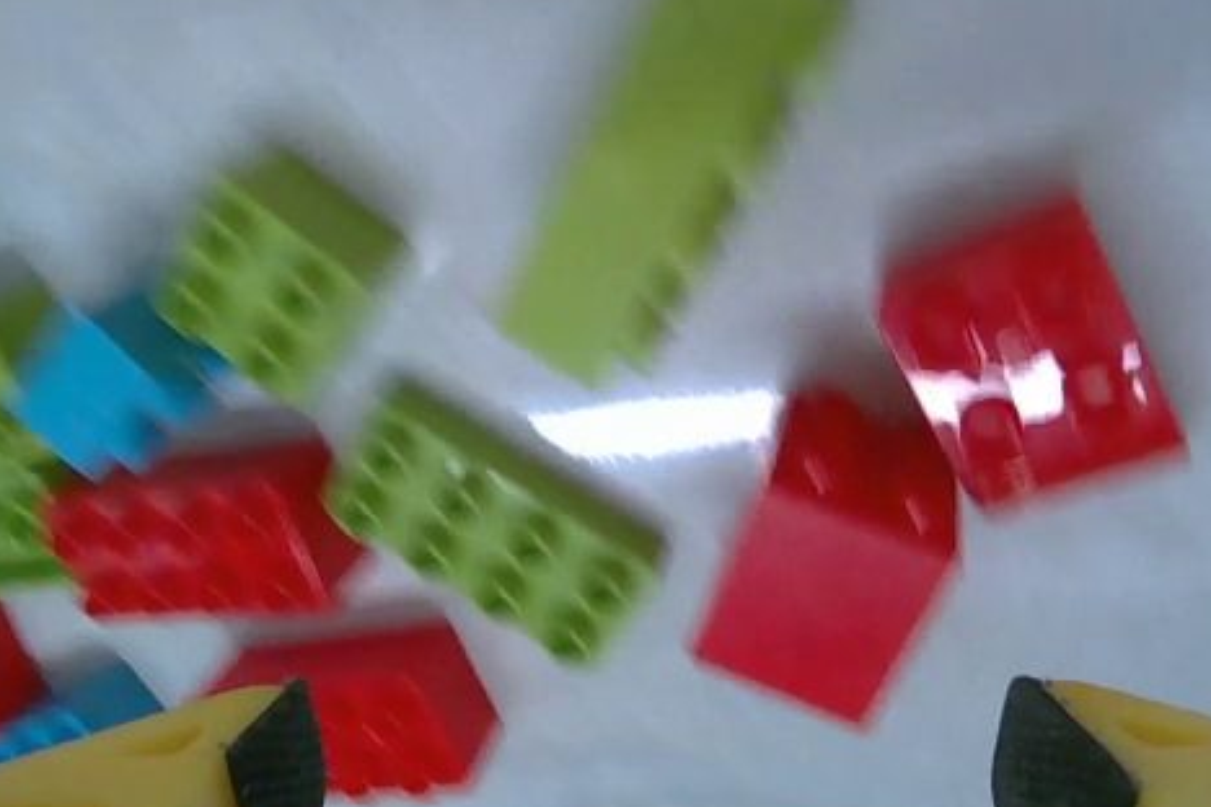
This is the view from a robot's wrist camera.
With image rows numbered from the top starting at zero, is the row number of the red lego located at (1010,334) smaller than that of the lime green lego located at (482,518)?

yes

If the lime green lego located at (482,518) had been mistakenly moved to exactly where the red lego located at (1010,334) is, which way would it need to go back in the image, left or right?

left

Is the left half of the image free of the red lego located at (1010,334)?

yes

